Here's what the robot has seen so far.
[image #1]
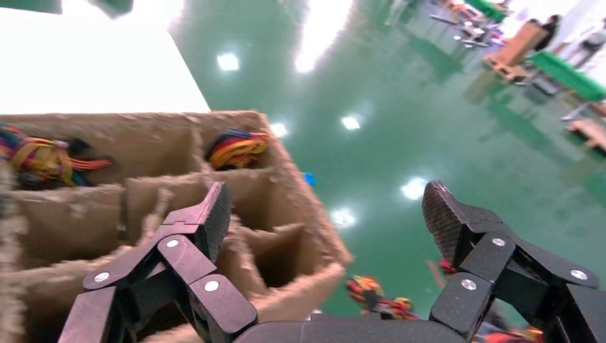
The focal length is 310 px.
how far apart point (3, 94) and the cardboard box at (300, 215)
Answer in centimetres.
about 60.9 cm

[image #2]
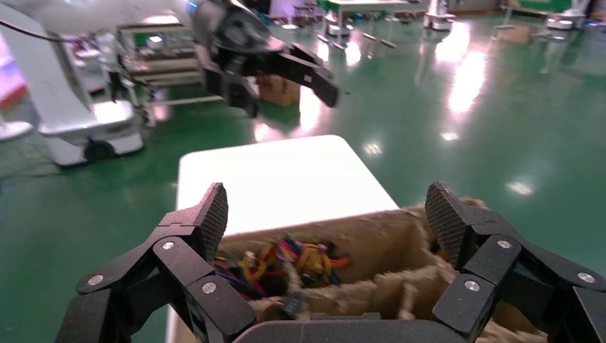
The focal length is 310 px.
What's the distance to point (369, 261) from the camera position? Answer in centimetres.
about 44.5 cm

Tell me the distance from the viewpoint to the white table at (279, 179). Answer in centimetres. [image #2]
about 86.8 cm

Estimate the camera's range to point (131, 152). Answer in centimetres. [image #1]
about 38.1 cm

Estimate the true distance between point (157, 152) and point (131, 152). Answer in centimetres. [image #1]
about 3.1 cm

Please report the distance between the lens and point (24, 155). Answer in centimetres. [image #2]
about 201.2 cm

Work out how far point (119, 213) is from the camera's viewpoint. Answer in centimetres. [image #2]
about 158.1 cm

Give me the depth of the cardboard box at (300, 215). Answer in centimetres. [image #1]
about 37.0 cm

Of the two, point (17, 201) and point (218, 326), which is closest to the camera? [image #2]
point (218, 326)

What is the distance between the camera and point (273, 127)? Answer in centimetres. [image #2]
about 240.0 cm

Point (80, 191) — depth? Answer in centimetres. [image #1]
about 29.3 cm

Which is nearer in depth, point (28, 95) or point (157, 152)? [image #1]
point (157, 152)

